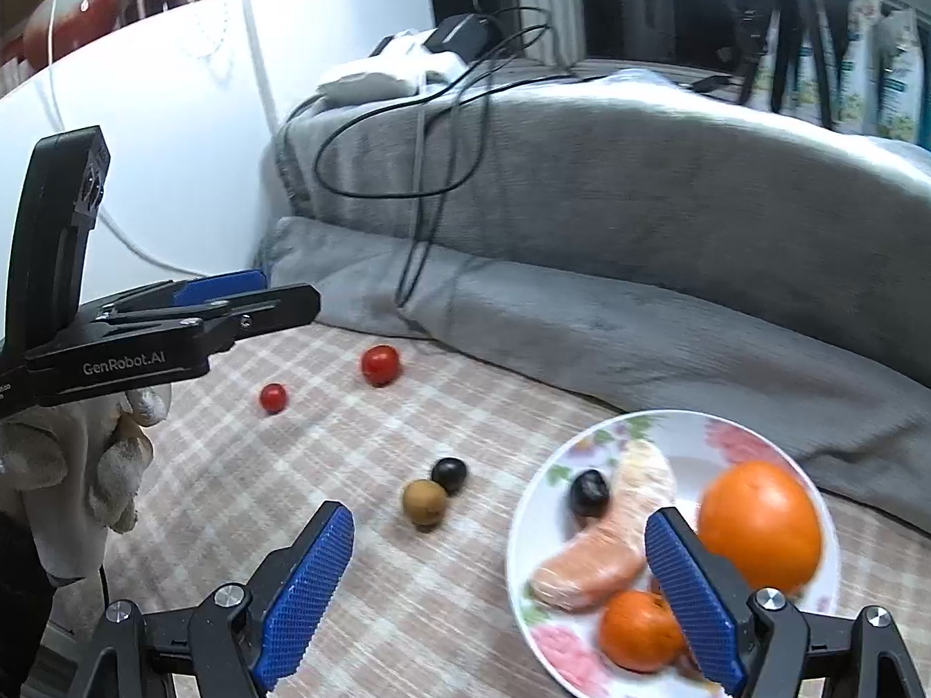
Moving leftward in the image from the brown longan, is the gripper heading away from or toward the smaller cherry tomato at x=273, y=397?
Answer:
toward
In a horizontally flipped copy of this photo, is the smaller cherry tomato at x=273, y=397 to the left or right of the dark grape at x=590, y=494?
Answer:
right
Told to pick the object farther left in the photo, which should the robot choose: the brown longan or the dark grape at x=590, y=494?
Answer:
the brown longan
